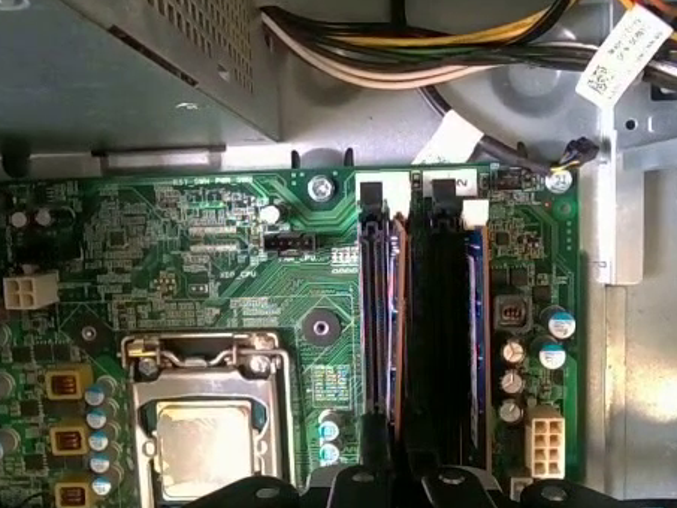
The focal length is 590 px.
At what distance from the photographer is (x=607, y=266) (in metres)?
0.187

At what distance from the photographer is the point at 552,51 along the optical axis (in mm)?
172

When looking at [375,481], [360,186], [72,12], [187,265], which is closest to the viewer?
[72,12]

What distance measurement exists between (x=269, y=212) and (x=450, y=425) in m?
0.079

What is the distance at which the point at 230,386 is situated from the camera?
7.28 inches

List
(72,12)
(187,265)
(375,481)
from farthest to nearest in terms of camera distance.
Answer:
(187,265), (375,481), (72,12)

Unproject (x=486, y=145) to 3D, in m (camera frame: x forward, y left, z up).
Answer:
(0.178, -0.045, 0.033)

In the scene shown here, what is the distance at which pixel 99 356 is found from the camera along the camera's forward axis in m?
0.191

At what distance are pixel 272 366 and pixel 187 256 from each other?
0.144 feet

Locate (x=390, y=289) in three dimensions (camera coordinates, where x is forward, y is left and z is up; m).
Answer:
(0.163, -0.014, -0.010)

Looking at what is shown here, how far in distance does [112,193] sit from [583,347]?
160mm

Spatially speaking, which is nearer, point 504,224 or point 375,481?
point 375,481

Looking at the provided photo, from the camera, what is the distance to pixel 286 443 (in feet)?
0.613

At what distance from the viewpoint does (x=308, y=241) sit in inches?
7.07

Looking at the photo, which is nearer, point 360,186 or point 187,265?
point 360,186

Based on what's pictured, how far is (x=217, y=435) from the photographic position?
0.610 feet

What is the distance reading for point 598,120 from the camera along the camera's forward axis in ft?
0.607

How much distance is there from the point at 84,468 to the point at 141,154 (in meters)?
0.103

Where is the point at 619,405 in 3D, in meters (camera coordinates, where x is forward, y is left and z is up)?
(0.199, -0.096, -0.052)

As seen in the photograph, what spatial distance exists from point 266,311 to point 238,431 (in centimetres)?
3.9

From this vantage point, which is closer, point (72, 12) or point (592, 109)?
point (72, 12)

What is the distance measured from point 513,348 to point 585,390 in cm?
4.2

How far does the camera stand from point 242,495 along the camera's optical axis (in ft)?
0.339
